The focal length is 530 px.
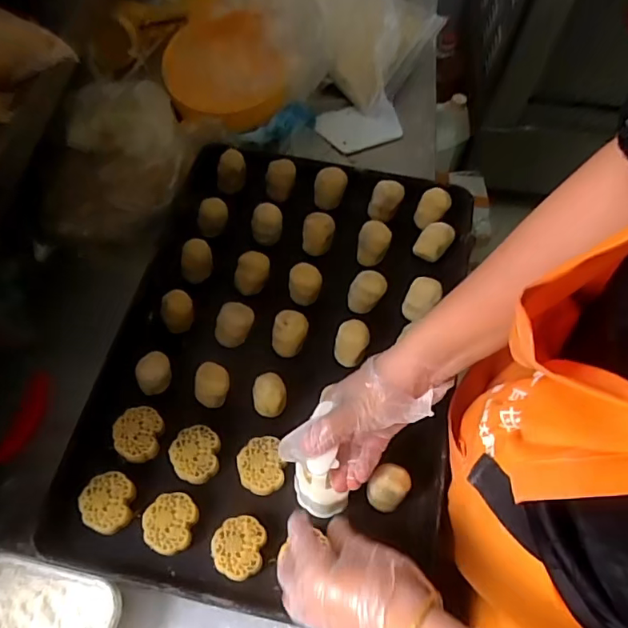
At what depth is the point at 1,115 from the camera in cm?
60.9

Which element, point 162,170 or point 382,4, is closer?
point 162,170

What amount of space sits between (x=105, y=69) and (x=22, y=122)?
11.67 inches

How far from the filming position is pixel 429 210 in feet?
2.41

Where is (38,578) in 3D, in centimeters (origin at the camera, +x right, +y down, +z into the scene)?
(-28.4, 27.3, 51.1)

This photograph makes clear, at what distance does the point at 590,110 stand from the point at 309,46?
113.9 cm

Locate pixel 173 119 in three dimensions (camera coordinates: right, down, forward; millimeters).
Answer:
(-217, -294, 839)

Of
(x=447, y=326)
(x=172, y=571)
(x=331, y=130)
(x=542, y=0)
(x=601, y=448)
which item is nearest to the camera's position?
(x=601, y=448)

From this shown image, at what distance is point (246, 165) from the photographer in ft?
2.50

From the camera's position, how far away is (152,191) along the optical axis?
0.75 m

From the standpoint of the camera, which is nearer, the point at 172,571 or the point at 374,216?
the point at 172,571

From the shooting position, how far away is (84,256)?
766 millimetres

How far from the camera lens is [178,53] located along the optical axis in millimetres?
833

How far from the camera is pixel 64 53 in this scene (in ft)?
2.22

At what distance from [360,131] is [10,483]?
74.9 cm

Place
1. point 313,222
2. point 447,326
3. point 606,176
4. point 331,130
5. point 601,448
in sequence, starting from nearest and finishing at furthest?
1. point 601,448
2. point 606,176
3. point 447,326
4. point 313,222
5. point 331,130

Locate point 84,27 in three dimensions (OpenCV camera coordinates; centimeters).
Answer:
(-34.3, -42.2, 82.7)

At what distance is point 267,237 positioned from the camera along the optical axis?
28.79 inches

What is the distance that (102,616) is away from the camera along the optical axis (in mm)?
488

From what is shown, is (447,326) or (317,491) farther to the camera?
(317,491)

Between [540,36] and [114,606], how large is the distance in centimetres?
163.9

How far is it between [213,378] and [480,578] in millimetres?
344

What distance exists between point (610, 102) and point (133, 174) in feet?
4.91
